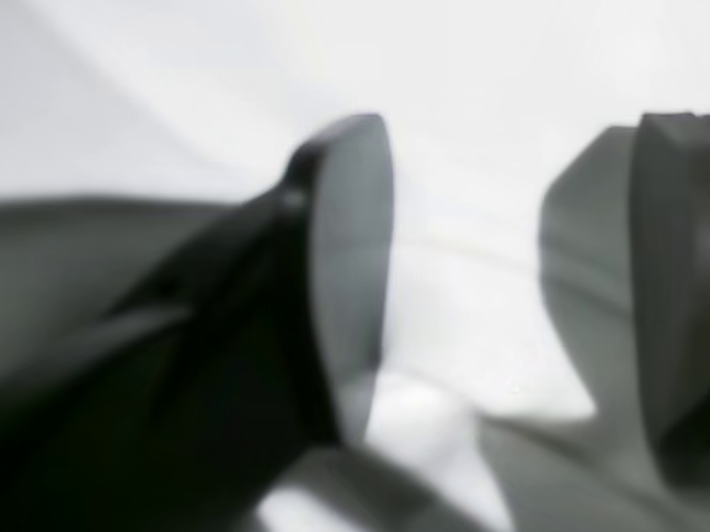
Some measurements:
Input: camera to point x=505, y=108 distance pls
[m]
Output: 0.164
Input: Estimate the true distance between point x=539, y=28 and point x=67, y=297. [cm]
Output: 10.9
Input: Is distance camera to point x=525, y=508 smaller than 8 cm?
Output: nope
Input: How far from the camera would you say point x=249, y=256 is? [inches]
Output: 3.6
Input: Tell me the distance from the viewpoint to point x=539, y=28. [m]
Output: 0.166
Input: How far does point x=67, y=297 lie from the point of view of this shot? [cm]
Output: 16.9
